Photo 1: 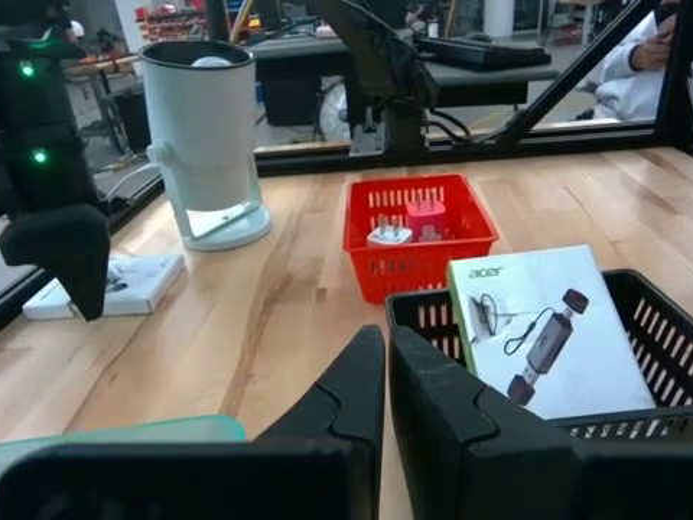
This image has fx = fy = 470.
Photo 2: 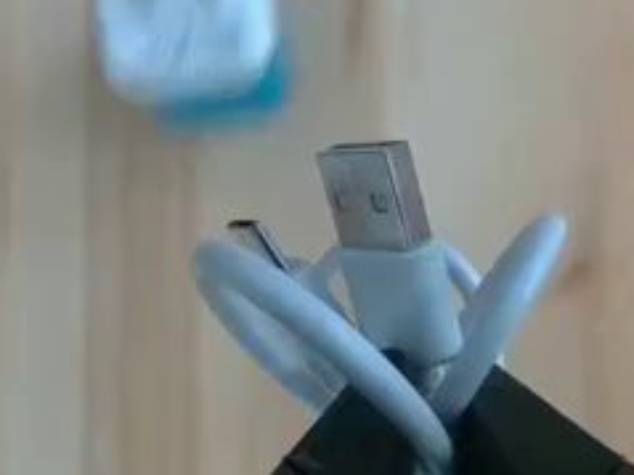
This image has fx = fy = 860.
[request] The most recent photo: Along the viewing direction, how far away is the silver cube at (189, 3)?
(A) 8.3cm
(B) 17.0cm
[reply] B
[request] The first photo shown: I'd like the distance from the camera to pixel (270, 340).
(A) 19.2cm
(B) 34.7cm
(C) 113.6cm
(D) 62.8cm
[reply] B
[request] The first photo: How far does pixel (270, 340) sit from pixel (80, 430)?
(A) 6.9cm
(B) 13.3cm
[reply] B
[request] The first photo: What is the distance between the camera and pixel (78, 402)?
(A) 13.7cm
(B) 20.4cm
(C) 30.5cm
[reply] C
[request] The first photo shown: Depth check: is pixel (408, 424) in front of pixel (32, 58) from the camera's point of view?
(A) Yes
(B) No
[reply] A
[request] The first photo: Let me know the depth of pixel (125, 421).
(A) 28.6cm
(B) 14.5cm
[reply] A
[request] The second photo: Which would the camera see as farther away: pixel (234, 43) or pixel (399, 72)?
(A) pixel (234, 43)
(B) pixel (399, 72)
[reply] B
